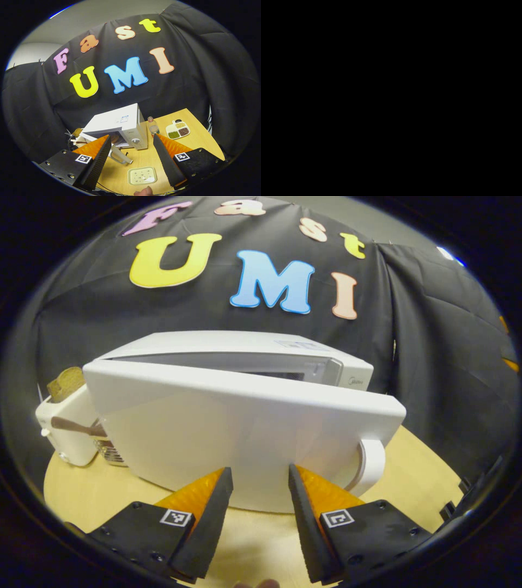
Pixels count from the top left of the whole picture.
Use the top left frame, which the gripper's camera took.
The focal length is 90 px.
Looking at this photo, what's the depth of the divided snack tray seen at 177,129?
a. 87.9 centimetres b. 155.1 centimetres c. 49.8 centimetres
c.
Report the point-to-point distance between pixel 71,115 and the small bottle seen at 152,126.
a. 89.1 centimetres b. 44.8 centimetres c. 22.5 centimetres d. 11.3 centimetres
a.
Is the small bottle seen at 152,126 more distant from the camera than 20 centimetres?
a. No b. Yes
b.
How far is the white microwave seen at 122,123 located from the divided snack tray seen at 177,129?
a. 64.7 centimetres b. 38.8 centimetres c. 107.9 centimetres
b.
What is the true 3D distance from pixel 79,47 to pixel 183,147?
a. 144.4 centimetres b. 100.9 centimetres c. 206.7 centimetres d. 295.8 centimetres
b.
